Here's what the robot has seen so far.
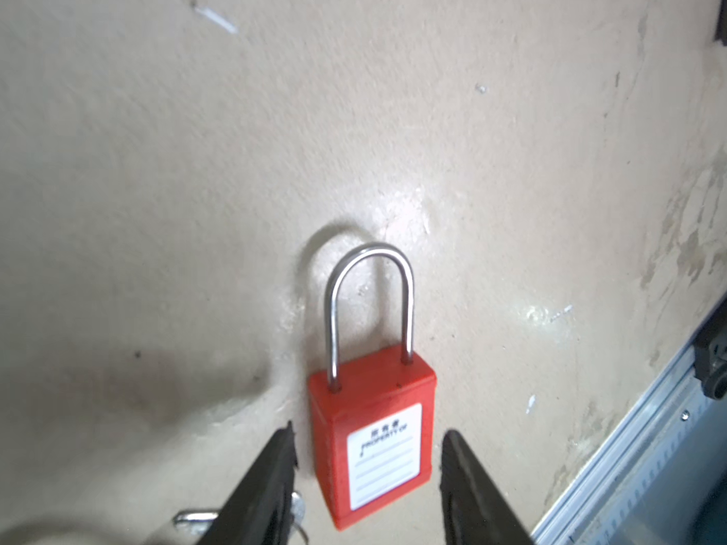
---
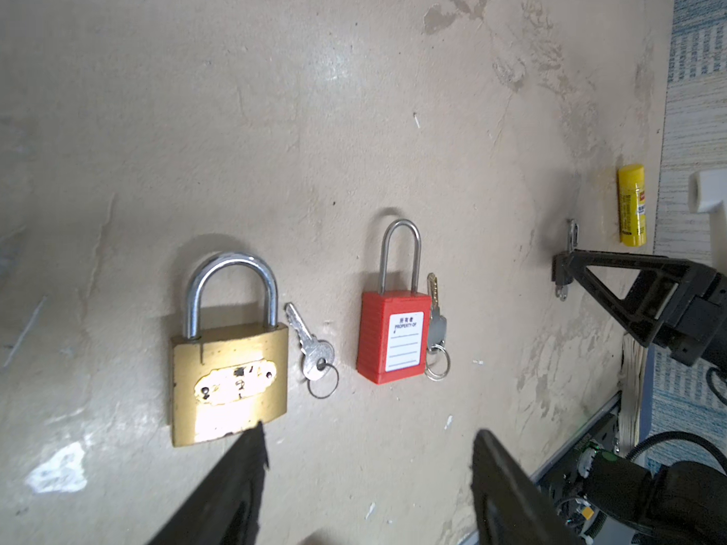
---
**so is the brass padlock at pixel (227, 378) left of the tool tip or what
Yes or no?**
Yes

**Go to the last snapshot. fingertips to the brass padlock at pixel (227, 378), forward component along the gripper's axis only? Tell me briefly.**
4.5 centimetres or so.

